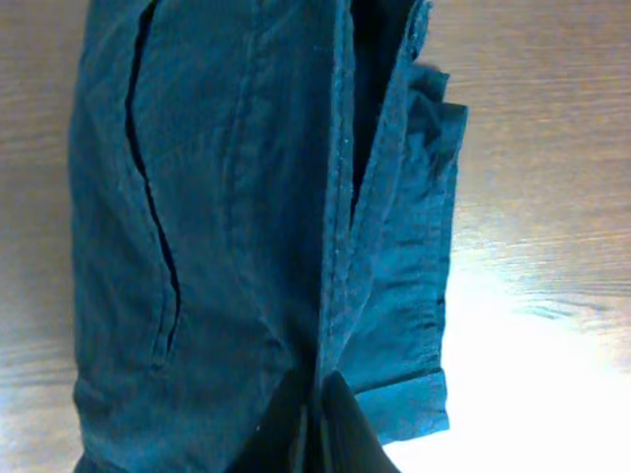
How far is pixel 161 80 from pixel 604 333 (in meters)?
0.426

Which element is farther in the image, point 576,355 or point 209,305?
point 576,355

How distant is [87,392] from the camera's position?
309 mm

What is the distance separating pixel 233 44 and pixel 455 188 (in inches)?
7.89

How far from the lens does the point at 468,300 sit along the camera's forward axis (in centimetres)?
35.6

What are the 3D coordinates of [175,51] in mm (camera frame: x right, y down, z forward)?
(-98, -130, 296)

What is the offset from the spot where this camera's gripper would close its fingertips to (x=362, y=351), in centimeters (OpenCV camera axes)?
(3.9, 5.7, 24.6)

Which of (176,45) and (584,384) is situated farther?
(584,384)

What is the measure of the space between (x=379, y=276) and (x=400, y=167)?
3.39 inches

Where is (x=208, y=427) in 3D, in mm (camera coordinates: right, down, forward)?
(-79, 141, 312)

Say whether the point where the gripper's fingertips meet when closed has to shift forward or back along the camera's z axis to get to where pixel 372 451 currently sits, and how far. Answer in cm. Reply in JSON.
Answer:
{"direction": "back", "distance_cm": 3.5}

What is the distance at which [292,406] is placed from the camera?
0.074 meters

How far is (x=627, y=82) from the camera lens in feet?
1.176

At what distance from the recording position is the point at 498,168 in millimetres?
347

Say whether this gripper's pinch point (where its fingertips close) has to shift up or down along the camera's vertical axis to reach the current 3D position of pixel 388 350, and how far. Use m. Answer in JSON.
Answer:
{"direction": "down", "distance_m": 0.057}

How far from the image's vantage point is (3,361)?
0.985 ft

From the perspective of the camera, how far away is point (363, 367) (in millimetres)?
342

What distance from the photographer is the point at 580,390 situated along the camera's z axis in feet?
1.270

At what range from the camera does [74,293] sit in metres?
0.302

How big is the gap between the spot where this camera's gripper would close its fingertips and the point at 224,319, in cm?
23.1

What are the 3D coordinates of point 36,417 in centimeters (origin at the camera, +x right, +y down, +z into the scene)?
(-20.5, 13.3, 30.8)

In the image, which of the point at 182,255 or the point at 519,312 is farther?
the point at 519,312

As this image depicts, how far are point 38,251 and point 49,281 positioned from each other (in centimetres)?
2.3

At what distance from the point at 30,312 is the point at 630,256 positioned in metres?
0.491

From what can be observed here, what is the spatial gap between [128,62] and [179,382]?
231 mm
